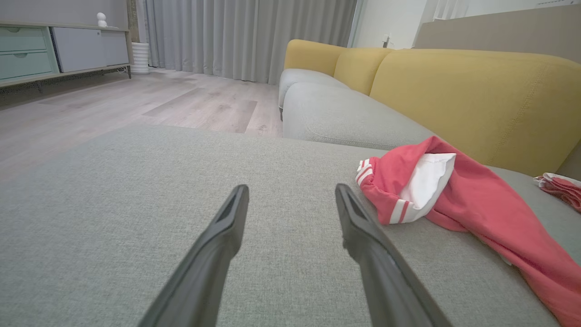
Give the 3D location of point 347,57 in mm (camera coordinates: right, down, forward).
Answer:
(583, -1202, 2276)

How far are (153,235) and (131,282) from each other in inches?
1.84

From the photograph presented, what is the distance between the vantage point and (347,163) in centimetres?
38.7

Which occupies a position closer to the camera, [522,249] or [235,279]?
[235,279]

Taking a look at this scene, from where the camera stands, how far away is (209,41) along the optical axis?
3.299 meters

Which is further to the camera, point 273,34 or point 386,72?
point 273,34

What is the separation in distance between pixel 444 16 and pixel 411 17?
30.7 centimetres

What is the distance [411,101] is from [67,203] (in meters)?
1.317

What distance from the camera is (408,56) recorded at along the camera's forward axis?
124.7 cm

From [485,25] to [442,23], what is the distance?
0.388 meters

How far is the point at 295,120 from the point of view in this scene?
2.954 ft

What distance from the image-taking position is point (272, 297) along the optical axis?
0.578ft

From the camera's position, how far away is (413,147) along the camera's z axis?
0.989ft

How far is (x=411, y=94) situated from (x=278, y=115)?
3.874 feet

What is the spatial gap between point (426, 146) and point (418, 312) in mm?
293

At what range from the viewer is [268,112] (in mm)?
2067

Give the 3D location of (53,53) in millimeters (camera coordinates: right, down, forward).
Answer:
(-1750, -886, 1515)

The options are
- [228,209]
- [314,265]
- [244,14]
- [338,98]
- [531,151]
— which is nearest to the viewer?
[228,209]

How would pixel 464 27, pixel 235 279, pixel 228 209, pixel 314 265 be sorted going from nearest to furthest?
pixel 228 209 → pixel 235 279 → pixel 314 265 → pixel 464 27

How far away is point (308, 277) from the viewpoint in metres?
0.194

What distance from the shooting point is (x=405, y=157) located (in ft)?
0.945

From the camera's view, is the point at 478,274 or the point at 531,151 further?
the point at 531,151

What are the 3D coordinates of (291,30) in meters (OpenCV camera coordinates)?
(0.007, -2.155, 3.291)
